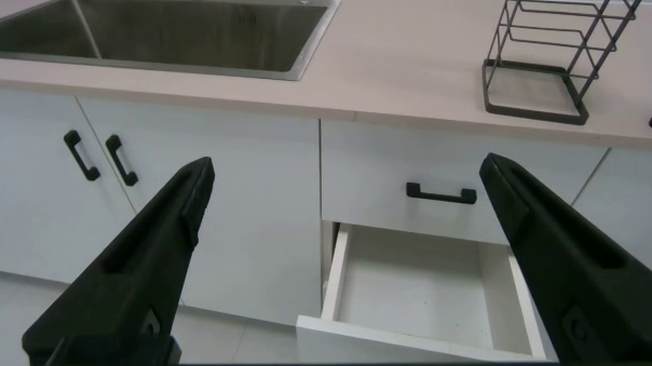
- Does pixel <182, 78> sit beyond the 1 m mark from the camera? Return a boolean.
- False
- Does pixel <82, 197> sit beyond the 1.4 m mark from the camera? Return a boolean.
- False
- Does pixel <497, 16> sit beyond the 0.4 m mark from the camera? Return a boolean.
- True
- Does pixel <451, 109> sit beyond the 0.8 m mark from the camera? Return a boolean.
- False
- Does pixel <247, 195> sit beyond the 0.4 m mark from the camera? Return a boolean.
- True
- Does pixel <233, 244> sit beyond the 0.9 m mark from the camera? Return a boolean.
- False
